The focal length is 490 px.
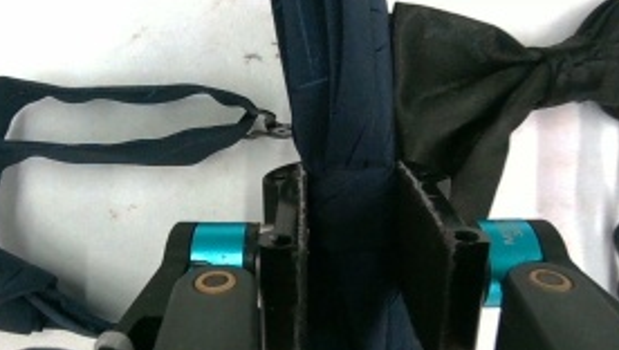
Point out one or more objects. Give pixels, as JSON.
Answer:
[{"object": "black bow tie", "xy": [555, 61]}, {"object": "navy bow tie", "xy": [339, 142]}]

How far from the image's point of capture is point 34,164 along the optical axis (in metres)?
0.121

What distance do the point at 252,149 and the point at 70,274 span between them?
0.056 metres

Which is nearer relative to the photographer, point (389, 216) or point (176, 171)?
point (389, 216)

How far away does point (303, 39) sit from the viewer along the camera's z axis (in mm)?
91

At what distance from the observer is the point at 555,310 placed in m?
0.063

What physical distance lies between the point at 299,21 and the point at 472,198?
61mm

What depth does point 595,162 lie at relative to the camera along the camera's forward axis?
138 millimetres

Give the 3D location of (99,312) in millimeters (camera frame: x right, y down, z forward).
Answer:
(-53, 35, 121)

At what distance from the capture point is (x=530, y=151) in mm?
135

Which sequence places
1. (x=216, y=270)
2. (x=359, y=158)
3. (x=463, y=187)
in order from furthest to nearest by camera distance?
(x=463, y=187)
(x=359, y=158)
(x=216, y=270)

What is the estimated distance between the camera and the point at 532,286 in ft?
0.221

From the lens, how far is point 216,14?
12.7 cm

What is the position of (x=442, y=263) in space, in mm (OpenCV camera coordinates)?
(21, 14, 76)

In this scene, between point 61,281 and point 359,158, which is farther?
point 61,281

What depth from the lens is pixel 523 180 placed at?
0.442 ft

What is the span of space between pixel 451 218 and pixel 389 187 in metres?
0.019
